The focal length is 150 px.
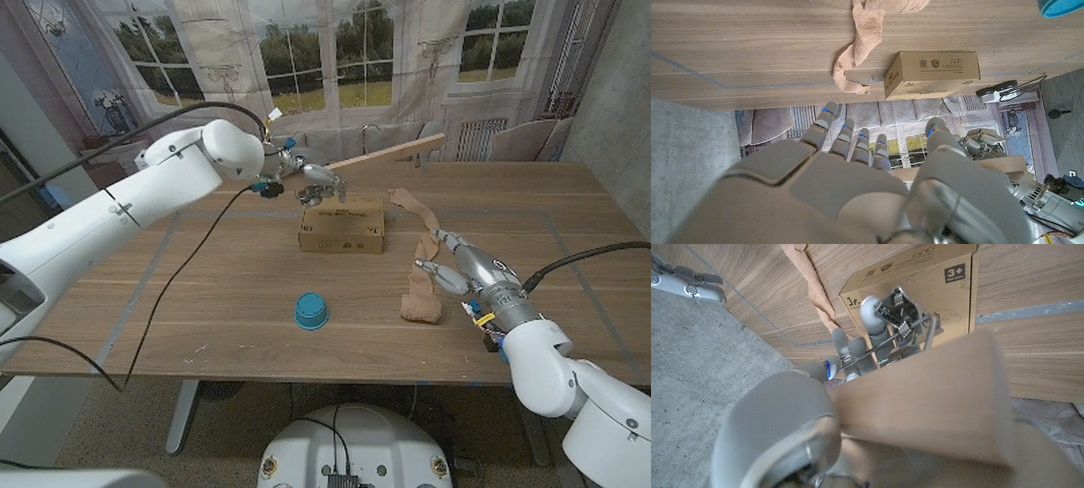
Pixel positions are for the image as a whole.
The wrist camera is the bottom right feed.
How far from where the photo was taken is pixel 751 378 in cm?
75.4

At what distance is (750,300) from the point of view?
527 mm

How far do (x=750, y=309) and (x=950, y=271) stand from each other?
69.3cm

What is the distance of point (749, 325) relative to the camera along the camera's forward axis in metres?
0.709

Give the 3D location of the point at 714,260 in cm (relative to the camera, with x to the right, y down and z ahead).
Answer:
(-43.3, -29.0, 43.5)

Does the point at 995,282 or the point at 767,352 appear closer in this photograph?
the point at 995,282

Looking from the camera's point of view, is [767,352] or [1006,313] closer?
[1006,313]

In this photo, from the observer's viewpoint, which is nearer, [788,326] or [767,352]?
[788,326]

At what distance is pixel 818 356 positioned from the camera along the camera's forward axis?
27.27 inches

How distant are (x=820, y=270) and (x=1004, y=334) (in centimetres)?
38.7

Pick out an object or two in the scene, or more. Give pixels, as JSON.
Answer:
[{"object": "board", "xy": [935, 403]}, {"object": "box", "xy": [914, 294]}]

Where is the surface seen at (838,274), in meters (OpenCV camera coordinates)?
(-0.054, -0.185, 0.319)

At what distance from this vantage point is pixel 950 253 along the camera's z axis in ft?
0.591

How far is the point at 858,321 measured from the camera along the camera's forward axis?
30.7 cm

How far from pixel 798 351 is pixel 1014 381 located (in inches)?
30.60

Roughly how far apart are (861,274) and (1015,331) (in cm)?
29.8

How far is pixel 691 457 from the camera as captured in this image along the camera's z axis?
59.9 cm

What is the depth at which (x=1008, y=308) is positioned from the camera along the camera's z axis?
9.82 inches
